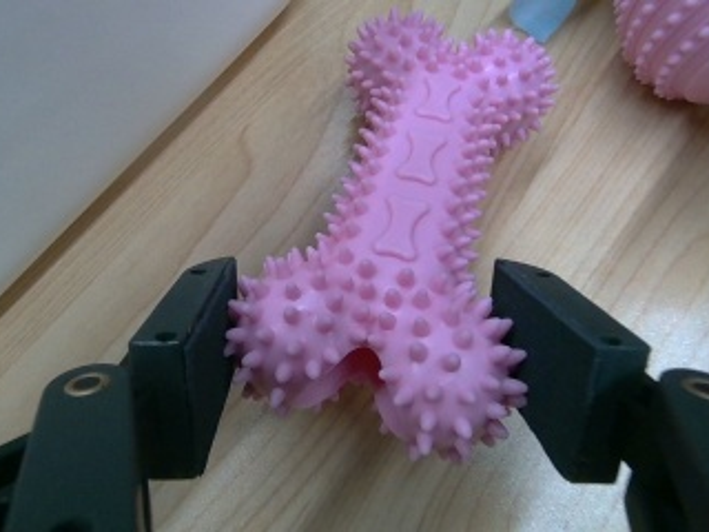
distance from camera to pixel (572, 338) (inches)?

Looks like 3.0 in.

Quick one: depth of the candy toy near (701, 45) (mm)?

Depth: 127 mm.

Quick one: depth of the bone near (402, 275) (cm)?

Close to 8.5 cm.

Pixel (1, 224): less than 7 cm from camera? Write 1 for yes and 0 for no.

0

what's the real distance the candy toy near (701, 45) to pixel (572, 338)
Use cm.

10.0 cm

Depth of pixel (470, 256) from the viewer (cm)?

The depth is 9.4 cm.

